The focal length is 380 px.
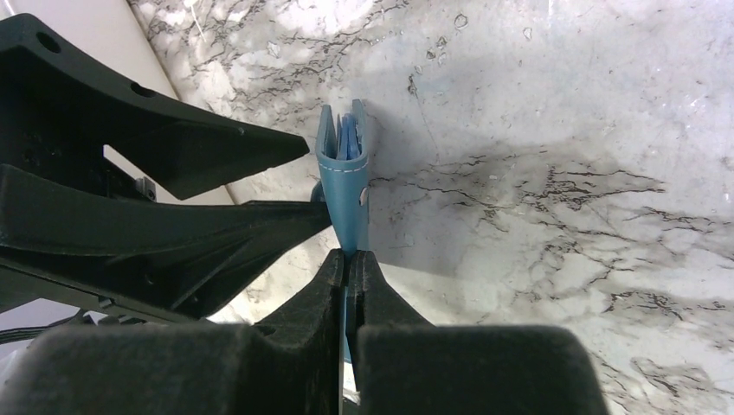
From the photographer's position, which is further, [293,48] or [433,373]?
[293,48]

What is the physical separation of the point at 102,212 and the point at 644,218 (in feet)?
0.620

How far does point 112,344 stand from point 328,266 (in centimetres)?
8.9

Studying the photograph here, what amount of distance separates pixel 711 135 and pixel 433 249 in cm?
12.4

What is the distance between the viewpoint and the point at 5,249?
0.095 m

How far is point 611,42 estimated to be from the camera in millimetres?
130

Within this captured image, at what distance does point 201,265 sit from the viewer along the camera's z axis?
0.155 meters

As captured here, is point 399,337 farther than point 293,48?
No

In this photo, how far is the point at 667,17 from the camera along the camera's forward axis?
11.9 cm

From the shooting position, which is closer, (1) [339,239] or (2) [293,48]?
(1) [339,239]

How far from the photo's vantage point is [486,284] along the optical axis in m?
0.195

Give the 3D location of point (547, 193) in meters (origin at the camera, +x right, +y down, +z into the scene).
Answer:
(0.076, -0.007, 0.160)

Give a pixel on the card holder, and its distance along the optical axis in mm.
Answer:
(343,190), 129 mm

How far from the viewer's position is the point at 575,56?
0.137 metres

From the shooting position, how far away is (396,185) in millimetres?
207

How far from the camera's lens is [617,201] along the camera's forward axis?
145 mm

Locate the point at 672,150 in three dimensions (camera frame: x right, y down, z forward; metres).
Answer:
(0.106, -0.021, 0.130)

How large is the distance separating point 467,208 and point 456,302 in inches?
2.28
